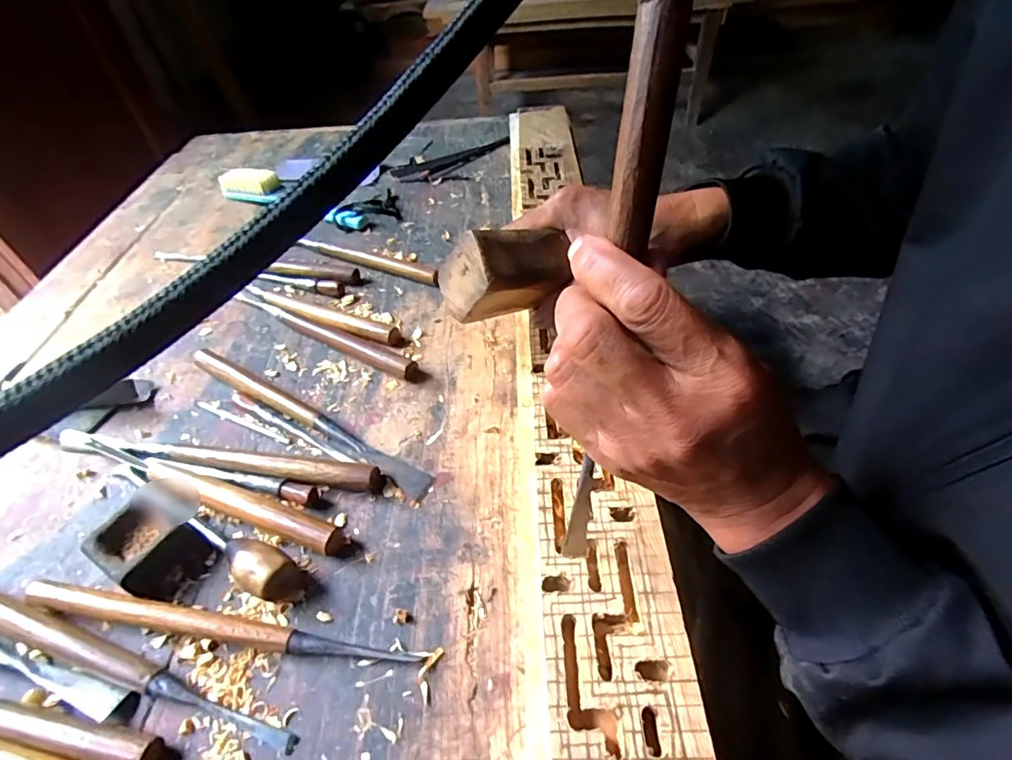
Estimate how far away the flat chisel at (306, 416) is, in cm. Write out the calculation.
Edge pixels: (197, 350), (427, 494)
True size: about 21.2 cm
Size in pixels = sqrt((427 - 197)^2 + (494 - 350)^2) = 271 px
Focal length: about 500 px
Distance from the camera = focal length * true size / size in pixels = 500 * 21.2 / 271 = 39.1 cm
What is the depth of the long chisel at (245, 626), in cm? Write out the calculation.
Edge pixels: (25, 589), (415, 662)
True size: about 23.0 cm
Size in pixels = sqrt((415 - 25)^2 + (662 - 589)^2) = 397 px
Distance from the camera = focal length * true size / size in pixels = 500 * 23.0 / 397 = 29.0 cm
